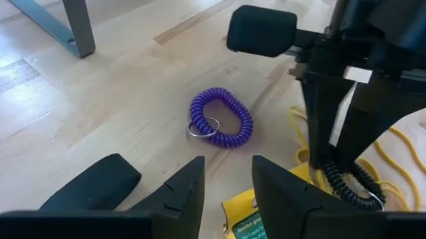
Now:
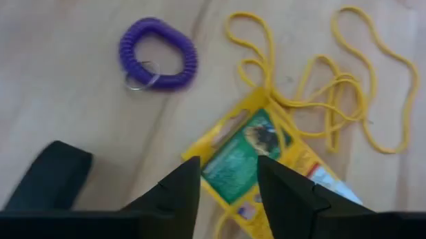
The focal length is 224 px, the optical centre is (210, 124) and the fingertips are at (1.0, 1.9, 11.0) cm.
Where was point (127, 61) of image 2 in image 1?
[194, 113]
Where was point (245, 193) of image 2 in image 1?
out of view
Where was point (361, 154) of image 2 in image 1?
out of view
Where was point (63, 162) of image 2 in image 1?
[117, 171]
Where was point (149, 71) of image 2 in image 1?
[209, 125]
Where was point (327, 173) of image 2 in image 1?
out of view
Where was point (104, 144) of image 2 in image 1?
[153, 171]
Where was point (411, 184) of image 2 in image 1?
out of view
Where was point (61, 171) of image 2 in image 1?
[112, 179]
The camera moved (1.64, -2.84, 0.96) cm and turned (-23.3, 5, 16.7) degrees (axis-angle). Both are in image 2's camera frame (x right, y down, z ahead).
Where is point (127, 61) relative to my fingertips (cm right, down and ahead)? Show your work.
Match in image 1: (194, 113)
Lens distortion: small
With the camera's turn undone = (194, 113) rotated by (23.3, -5, -16.7) degrees = (154, 24)
Parallax in y = 24 - 61 = -37 px
Pixels from centre = 24 - 124 = -100 px
Depth = (focal length * move down - pixels from centre * move ahead) / parallax = (224 * (-2.84) - (-100) * 0.96) / (-37) = (-636.16 - (-96)) / (-37) = -540.16 / (-37) = 14.6 cm
Right of the camera = (x - centre x) * depth / focal length = (127 - 210) * 14.6 / 224 = -5.4 cm
Down from the camera = (y - centre y) * depth / focal length = (61 - 124) * 14.6 / 224 = -4.1 cm
From the fingertips = (right, down, depth) - fingertips = (-5.4, -4.1, 14.6) - (1.0, 1.9, 11.0) = (-6.4, -6.0, 3.6) cm
Is that point where the fingertips would close? no
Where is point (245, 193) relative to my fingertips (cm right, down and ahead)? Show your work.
Match in image 1: out of view, so can't triangulate
Depth ≈ 13.7 cm
Right of the camera = (x - centre x) * depth / focal length = (245 - 210) * 13.7 / 224 = 2.1 cm
Down from the camera = (y - centre y) * depth / focal length = (193 - 124) * 13.7 / 224 = 4.2 cm
From the fingertips = (right, down, depth) - fingertips = (2.1, 4.2, 13.7) - (1.0, 1.9, 11.0) = (1.1, 2.3, 2.7) cm
Is that point where the fingertips would close? no
